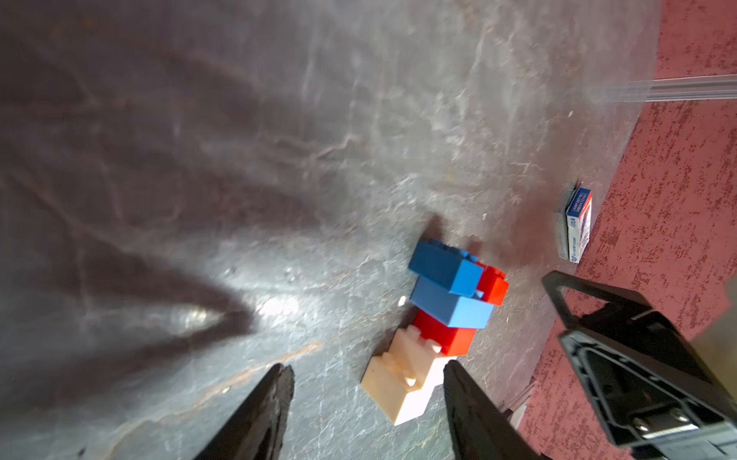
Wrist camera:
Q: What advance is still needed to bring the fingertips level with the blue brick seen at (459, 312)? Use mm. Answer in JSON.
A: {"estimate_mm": 58}
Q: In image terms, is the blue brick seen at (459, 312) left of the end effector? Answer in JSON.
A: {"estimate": false}
